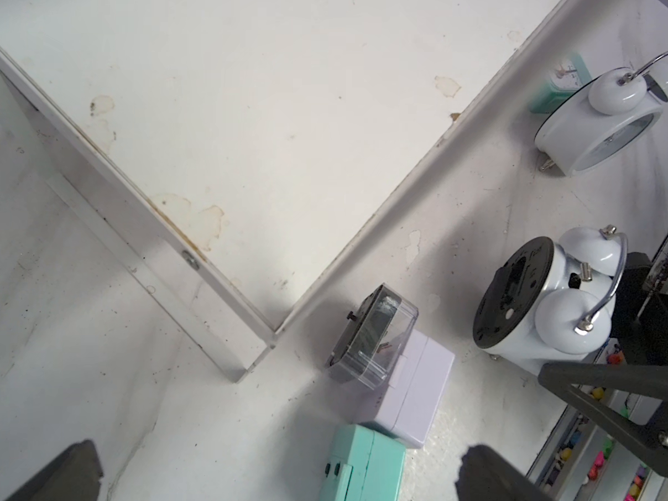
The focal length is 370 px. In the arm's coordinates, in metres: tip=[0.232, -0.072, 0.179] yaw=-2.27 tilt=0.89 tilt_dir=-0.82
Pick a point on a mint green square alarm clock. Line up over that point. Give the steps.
Mint green square alarm clock: pixel (365, 465)
Going straight down, the gripper lands at: (248, 444)
Offset right in the image ≈ 0.060 m
Offset up in the image ≈ -0.008 m
Image right, in the arm's axes = (cos(yaw), sin(yaw)) = (cos(-2.27), sin(-2.27)) = (-0.644, -0.765)
Image up, in the arm's axes = (-sin(yaw), cos(yaw)) = (0.765, -0.644)
Move = offset right * image right + offset up * image up = 0.060 * (-0.644, -0.765) + (-0.008) * (0.765, -0.644) = (-0.045, -0.041) m
Target = tip + move = (0.232, -0.072) + (-0.045, -0.041) = (0.187, -0.113) m
Length of the move = sqrt((-0.045)^2 + (-0.041)^2) = 0.061 m
Lined up already (within 0.02 m)? 0.061 >= 0.02, so no
